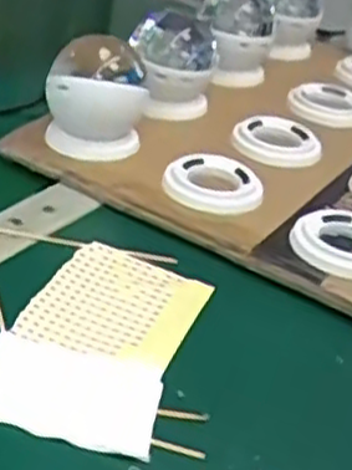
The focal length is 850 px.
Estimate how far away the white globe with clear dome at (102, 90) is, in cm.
66.2
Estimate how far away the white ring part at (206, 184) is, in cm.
61.9
